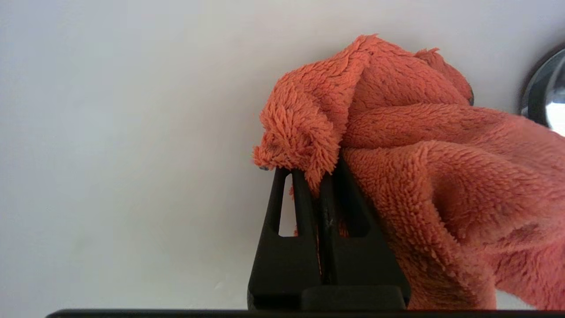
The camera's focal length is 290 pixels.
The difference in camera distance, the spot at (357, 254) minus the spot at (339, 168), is -36 millimeters.
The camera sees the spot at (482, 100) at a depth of 143 millimeters.
